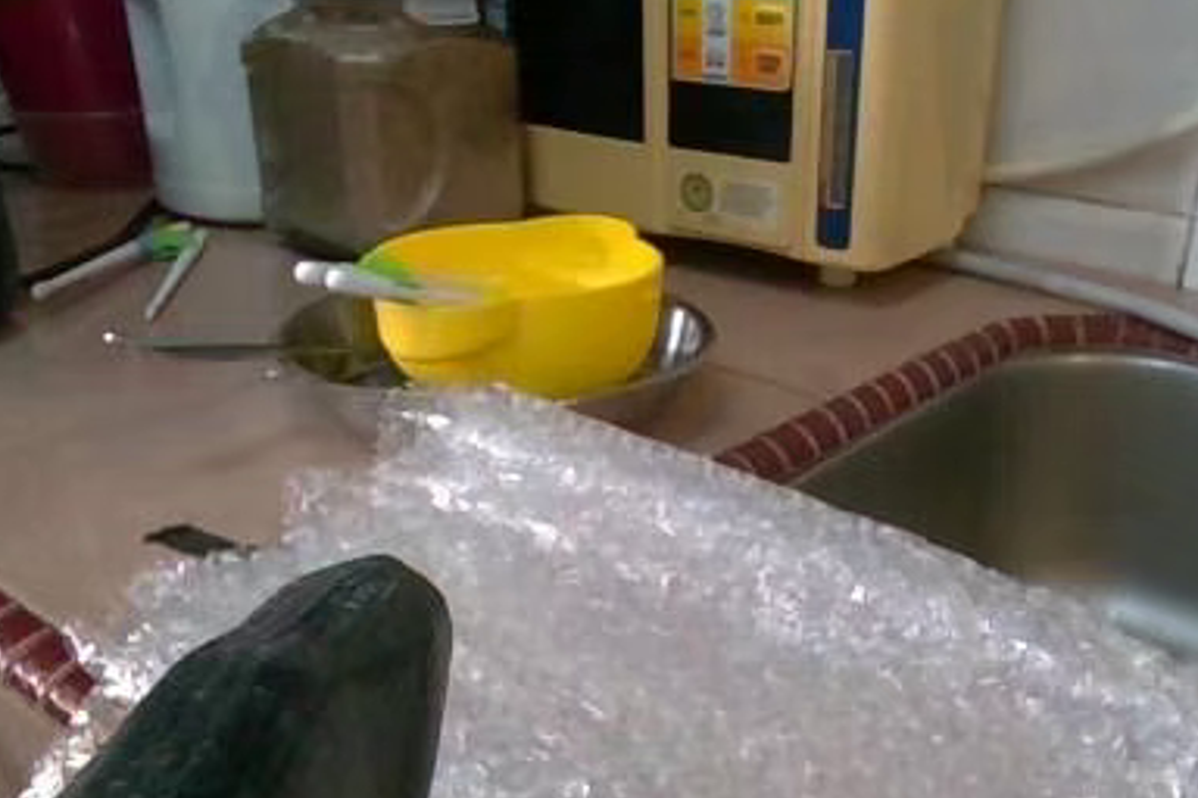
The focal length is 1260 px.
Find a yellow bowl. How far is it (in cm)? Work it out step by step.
Pixel: (563, 328)
Opposite edges: (375, 307), (659, 307)
Size in pixels = 659 - 375 = 284 px
Actual size ~ 10.2 cm
Distance from the camera = focal length * actual size / size in pixels = 1260 * 10.2 / 284 = 45.3 cm
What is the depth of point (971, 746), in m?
0.252
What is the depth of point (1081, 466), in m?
0.613
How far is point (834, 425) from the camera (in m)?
0.492
